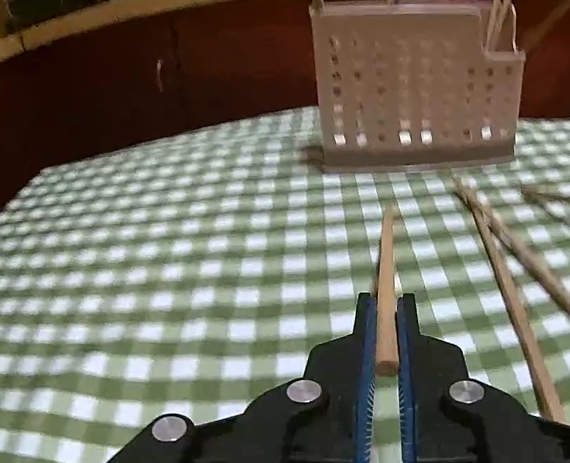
> Which is more close to camera, the surface at (162, 22) or the surface at (232, 270)?
The surface at (232, 270) is closest.
> Estimate depth: the surface at (264, 426). [cm] Roughly is fine.
Roughly 7 cm from the viewpoint.
> Depth difference? the surface at (408, 257) vs. the surface at (190, 443). [cm] Roughly is fine.
It's 20 cm farther away.
